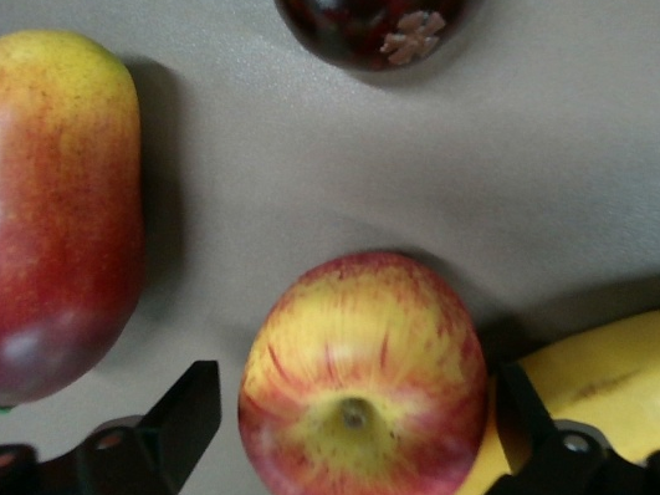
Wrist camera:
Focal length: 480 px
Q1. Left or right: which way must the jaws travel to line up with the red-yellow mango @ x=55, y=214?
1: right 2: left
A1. 2

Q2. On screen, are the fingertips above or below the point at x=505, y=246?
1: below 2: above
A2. 1

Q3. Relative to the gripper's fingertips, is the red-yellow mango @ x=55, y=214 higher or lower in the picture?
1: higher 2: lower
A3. 1

